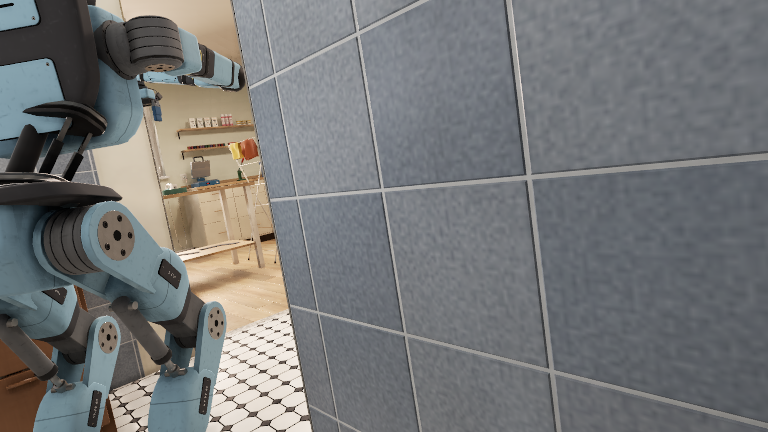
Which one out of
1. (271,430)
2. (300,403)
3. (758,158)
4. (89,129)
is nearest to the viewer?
(758,158)

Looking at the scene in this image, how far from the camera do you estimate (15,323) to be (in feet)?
3.429

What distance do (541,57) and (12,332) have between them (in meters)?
1.275

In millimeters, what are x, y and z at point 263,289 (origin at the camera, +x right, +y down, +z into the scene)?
(-965, 589, 3571)

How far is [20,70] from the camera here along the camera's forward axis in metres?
0.964

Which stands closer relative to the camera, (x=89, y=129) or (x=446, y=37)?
(x=446, y=37)

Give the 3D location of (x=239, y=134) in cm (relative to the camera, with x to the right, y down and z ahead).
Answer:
(-215.3, -121.5, 664.5)

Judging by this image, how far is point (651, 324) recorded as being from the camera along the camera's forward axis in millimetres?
375

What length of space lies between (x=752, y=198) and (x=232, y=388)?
1991 mm

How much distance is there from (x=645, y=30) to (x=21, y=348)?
137.9cm

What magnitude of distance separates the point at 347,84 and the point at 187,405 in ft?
3.146

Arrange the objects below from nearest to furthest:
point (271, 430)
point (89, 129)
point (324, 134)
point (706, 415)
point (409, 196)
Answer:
point (706, 415), point (409, 196), point (324, 134), point (89, 129), point (271, 430)

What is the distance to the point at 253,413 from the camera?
5.514ft

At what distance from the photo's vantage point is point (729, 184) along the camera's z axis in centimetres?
31.8

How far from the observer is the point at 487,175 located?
1.521 feet

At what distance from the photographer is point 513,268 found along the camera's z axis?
463 mm

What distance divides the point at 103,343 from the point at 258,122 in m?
0.960

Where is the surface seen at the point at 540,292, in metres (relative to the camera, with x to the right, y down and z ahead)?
(0.157, 0.077, 0.447)

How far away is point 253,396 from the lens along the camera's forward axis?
181.4 centimetres

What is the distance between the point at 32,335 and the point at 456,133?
1250 millimetres

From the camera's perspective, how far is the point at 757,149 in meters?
0.304

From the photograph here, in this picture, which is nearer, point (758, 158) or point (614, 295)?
point (758, 158)
